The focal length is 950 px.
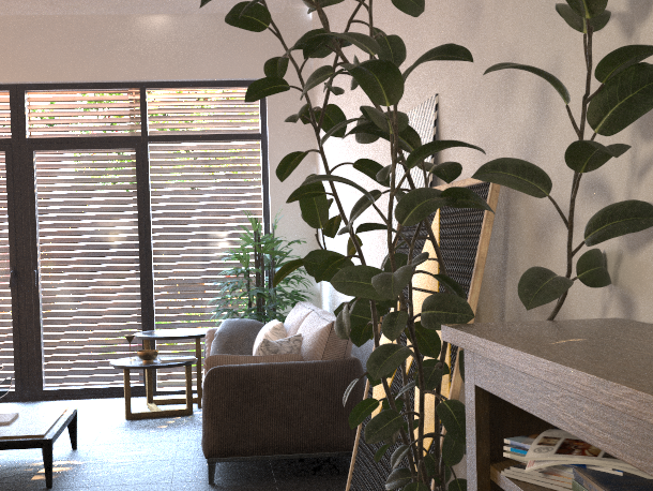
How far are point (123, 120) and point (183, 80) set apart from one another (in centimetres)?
67

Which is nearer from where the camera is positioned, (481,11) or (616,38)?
(616,38)

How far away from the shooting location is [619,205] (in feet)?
7.30

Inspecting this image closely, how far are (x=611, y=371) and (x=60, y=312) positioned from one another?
7839mm

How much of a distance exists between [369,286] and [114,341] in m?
6.70

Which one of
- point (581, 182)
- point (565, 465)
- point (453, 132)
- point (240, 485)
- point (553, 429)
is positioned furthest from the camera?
point (240, 485)

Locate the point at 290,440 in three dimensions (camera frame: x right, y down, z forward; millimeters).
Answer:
(-208, 1124, 5440)

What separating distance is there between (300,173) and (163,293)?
1707 millimetres

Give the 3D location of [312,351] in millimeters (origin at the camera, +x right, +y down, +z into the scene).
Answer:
(-88, 633, 5667)

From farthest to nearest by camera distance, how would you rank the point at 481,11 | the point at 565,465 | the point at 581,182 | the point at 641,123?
the point at 481,11 > the point at 581,182 > the point at 641,123 > the point at 565,465

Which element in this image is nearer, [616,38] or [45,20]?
[616,38]

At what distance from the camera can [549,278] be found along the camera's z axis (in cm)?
220

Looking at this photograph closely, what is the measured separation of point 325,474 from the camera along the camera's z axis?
5.61 m

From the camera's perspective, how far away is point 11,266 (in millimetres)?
8601

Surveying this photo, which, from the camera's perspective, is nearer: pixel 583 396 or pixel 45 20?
pixel 583 396

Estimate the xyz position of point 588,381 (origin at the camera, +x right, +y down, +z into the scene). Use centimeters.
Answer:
(40, 21, 145)

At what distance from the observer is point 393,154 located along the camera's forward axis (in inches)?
94.0

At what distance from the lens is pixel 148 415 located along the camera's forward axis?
7608 millimetres

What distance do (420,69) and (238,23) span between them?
1480mm

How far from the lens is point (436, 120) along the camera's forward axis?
13.8 ft

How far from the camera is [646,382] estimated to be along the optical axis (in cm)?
135

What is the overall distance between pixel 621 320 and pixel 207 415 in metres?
3.48

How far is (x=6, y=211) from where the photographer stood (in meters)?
8.67
